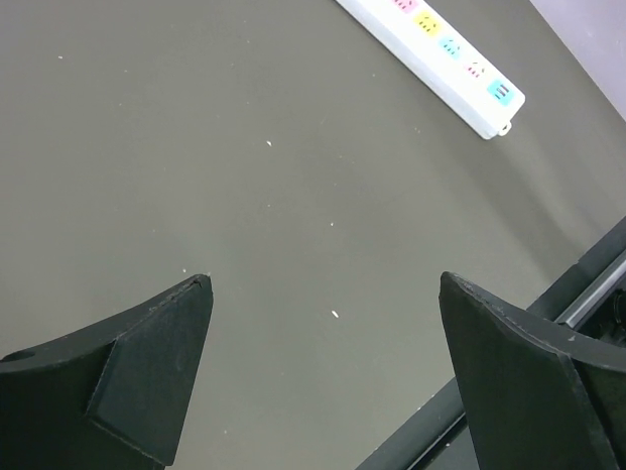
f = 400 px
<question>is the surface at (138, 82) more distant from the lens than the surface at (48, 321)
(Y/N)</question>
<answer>Y</answer>
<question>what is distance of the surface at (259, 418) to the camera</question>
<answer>33.4 cm</answer>
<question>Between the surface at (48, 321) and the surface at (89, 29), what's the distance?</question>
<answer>29.1 cm</answer>
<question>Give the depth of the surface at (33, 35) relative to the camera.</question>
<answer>38.4 cm</answer>
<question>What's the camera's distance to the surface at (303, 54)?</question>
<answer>46.1 cm</answer>
